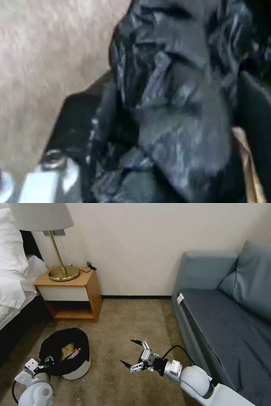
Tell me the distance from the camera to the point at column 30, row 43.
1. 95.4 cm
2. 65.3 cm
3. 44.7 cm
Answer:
3
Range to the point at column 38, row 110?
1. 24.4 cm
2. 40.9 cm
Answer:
2
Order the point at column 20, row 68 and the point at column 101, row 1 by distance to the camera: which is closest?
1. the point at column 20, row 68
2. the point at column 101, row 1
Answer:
1
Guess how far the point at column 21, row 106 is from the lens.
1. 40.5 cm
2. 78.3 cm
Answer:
1
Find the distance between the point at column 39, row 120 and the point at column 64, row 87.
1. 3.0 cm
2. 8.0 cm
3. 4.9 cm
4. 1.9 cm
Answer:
3
